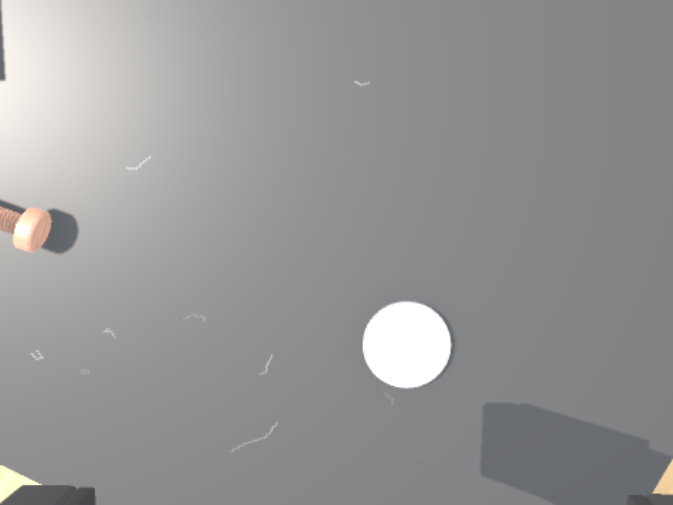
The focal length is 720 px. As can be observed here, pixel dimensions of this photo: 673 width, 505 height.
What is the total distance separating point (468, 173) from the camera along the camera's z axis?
19.0 centimetres

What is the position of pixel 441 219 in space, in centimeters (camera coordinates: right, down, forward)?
(2.8, -0.9, 19.2)

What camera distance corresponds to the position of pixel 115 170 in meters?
0.195

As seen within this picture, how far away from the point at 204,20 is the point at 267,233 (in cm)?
5.7

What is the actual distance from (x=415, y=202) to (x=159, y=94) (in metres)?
0.073

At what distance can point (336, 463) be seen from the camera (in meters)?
0.202

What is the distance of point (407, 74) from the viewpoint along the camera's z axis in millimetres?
187

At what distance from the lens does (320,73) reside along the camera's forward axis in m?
0.188

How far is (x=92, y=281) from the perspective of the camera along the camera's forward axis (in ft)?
0.653

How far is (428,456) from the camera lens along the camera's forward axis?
200 millimetres

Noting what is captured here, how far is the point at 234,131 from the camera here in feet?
0.629

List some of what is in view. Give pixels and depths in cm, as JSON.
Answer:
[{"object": "coin", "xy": [407, 343], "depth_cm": 19.4}]

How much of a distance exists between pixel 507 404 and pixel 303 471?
0.195 feet

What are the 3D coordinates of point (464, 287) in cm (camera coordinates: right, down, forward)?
(3.4, 0.9, 19.4)

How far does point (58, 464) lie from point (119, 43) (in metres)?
0.117
